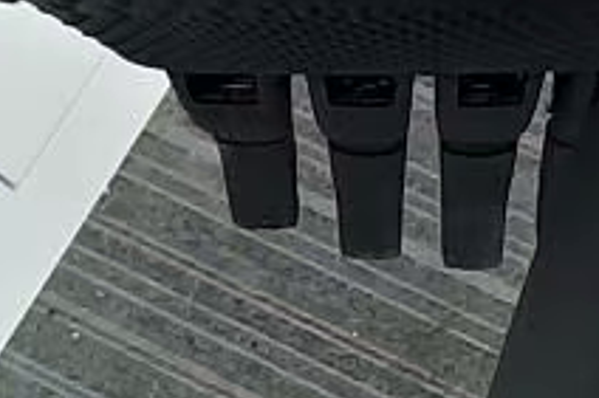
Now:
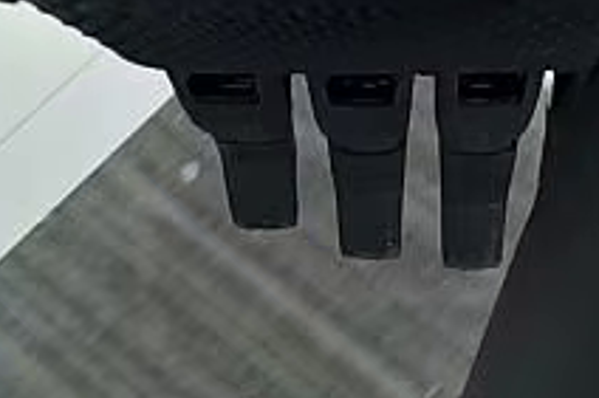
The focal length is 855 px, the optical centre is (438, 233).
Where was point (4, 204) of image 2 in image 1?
[69, 185]
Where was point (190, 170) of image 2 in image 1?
hidden
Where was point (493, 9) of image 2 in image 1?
on the gripper
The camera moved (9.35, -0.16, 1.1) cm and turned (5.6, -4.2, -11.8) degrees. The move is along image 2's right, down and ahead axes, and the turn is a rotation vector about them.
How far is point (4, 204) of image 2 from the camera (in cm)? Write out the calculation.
In image 1: (69, 185)
Lens distortion: small
Without the rotation = (69, 185) rotated by (-5.6, 4.2, 11.8) degrees = (151, 202)
Shift in x = 151 − 4 = 147 px
Pixels from centre = 151 − 438 = -287 px
Depth = (focal length × move right − pixels from centre × move ahead) / shift = (855 × 9.35 − (-287) × 1.1) / 147 = (7994.25 − (-315.7)) / 147 = 8309.95 / 147 = 56.5 cm
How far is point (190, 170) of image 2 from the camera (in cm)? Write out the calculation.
In image 1: hidden, so can't triangulate
Depth ≈ 61.1 cm
